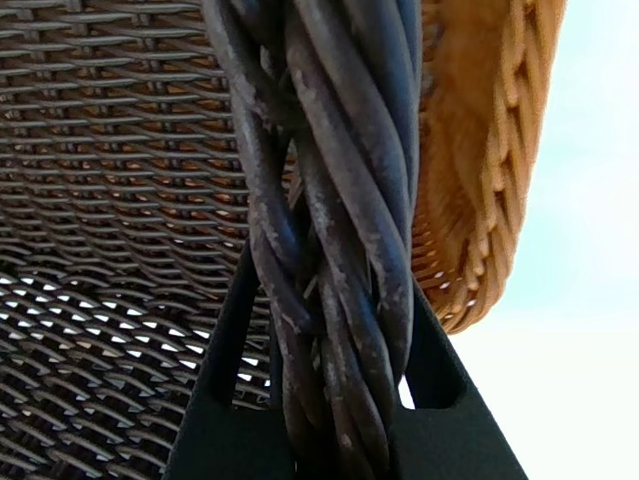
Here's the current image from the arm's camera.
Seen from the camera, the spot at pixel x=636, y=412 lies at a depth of 0.334m.
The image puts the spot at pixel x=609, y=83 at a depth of 0.269m.
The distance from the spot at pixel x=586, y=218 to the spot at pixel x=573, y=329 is 0.067m.
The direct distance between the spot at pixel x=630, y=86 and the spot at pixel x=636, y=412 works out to 0.186m.
